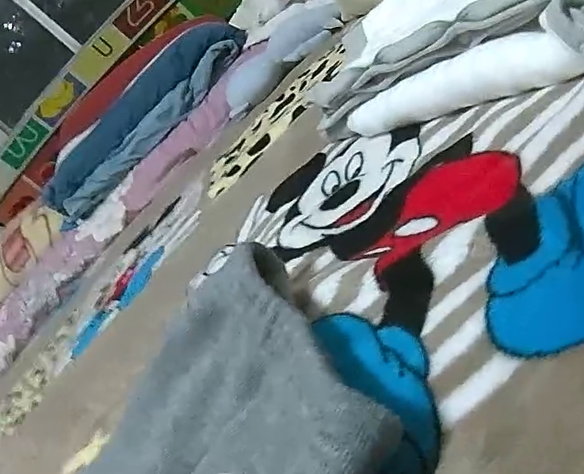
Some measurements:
- nearer the camera? pixel (281,253) or pixel (12,458)
- Pixel (281,253).
- Quick one: pixel (224,77) or pixel (537,125), which is farther out from the camera?
- Pixel (224,77).
- I need to know which of pixel (308,388) and pixel (370,235) is farther from the camera.
- Pixel (370,235).
- i need the depth for pixel (341,51)
- 750 mm.
- How far is pixel (370,235) from pixel (537,125)?
- 99 mm.
